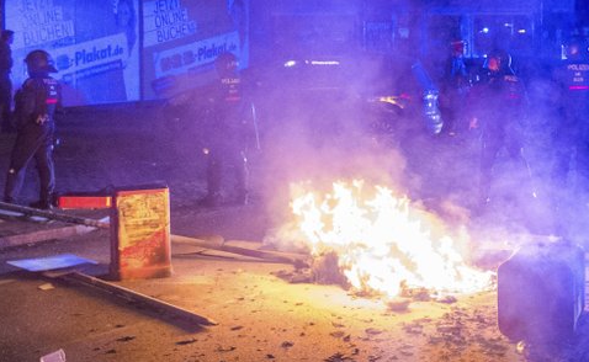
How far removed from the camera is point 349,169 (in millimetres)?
12695

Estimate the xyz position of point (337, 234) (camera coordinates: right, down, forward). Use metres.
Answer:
(0.35, 0.43, 8.19)

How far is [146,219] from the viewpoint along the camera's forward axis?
310 inches

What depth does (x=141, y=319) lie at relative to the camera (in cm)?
671

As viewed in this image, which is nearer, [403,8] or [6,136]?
[6,136]

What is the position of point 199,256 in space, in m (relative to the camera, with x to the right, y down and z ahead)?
(-0.81, 0.64, 8.78)

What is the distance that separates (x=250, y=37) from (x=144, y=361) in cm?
2185

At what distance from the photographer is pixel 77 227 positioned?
1045 centimetres

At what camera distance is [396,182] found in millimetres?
12330

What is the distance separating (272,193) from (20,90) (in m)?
3.30

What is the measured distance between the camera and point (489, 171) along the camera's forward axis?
1061 cm

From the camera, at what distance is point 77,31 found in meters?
23.4

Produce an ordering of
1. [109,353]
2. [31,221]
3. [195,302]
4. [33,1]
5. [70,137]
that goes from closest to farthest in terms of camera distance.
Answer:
[109,353] < [195,302] < [31,221] < [70,137] < [33,1]

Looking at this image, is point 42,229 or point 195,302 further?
point 42,229

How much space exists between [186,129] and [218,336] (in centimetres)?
1021

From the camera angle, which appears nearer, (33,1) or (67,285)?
(67,285)

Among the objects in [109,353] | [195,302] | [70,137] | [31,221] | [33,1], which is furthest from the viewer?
[33,1]

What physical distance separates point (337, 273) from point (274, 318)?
1.00 meters

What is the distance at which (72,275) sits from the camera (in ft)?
26.0

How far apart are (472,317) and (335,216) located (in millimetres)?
2211

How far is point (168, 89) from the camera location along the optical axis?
24.7 meters

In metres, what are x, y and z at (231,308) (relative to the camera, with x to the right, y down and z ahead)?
(-0.42, 0.85, 6.89)

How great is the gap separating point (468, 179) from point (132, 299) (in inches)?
252
